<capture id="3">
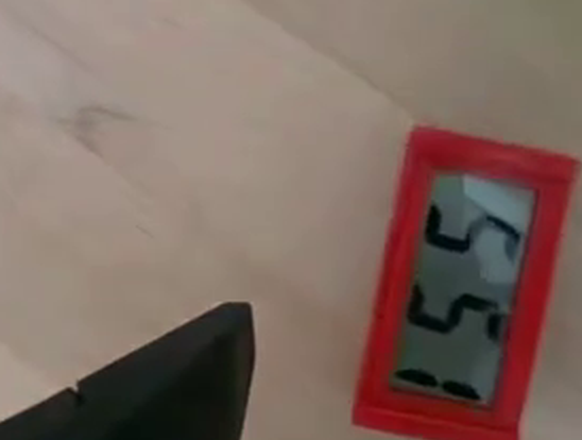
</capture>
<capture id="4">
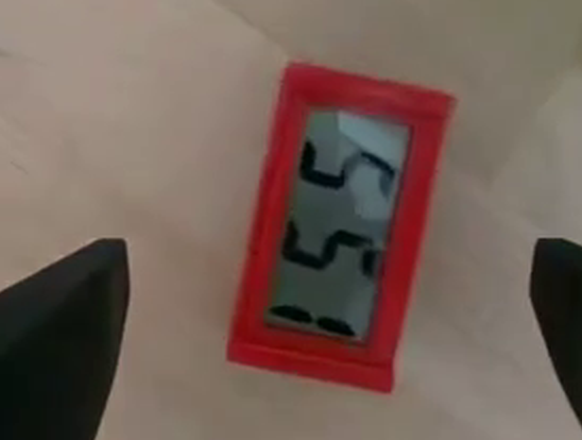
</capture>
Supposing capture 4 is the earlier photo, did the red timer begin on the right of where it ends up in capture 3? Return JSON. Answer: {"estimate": "no"}
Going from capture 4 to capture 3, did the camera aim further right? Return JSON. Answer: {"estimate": "no"}
